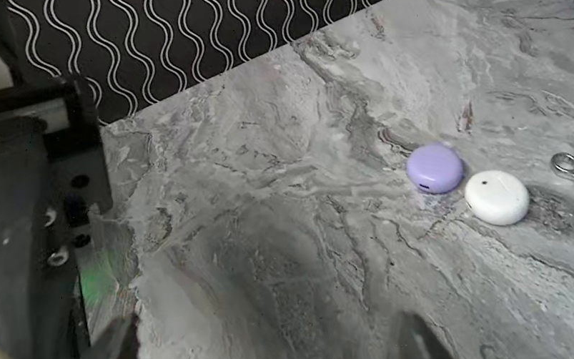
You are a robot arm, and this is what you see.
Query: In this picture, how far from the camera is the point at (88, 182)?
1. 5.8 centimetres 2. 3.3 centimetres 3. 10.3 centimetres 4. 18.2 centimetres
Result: 4
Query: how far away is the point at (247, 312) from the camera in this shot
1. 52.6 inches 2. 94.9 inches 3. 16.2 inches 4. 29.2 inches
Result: 3
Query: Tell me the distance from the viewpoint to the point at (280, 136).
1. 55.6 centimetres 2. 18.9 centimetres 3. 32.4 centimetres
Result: 1
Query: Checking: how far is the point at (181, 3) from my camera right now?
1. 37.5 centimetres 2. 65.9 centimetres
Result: 2
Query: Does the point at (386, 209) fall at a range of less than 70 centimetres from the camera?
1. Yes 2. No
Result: 1
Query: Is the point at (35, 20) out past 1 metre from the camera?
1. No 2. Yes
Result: 1
